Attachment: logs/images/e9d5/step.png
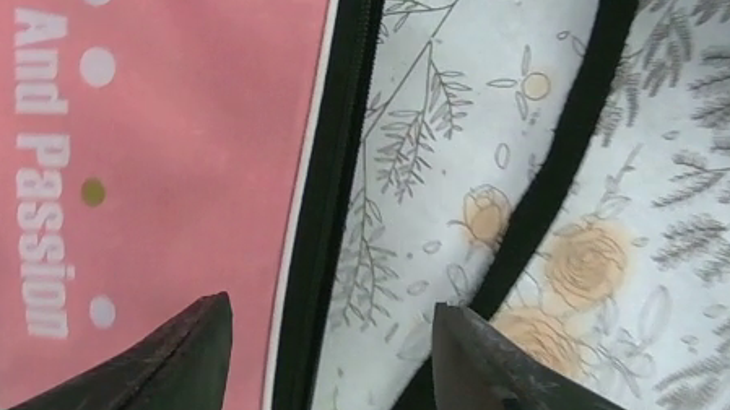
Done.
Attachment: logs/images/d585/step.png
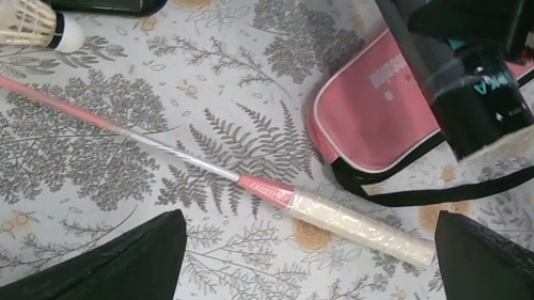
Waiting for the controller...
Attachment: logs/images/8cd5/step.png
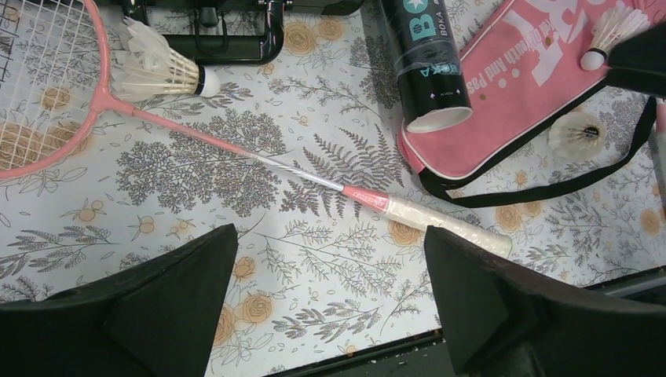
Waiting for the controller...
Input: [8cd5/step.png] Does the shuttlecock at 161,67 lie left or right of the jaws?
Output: left
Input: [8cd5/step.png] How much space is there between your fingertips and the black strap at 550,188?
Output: 408 millimeters
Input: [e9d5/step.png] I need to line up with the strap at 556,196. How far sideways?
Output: right 77 millimeters
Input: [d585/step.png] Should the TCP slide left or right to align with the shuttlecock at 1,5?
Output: left
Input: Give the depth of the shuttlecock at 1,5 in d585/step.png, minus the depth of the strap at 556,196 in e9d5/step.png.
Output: 40 millimeters
